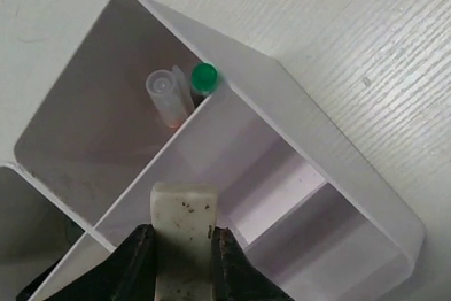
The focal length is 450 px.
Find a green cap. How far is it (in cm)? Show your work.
Pixel: (205, 78)
Edges: (193, 89), (215, 68)
Size in the image = √((215 − 193)² + (89 − 68)²) = 30 px
Actual size ≈ 1.1 cm
Depth = focal length × actual size ÷ size in the image = 450 × 1.1 ÷ 30 = 16.5 cm
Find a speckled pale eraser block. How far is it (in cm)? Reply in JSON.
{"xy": [183, 208], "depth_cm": 13.7}
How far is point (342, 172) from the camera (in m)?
0.19
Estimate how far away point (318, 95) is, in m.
0.26
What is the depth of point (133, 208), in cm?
21.3
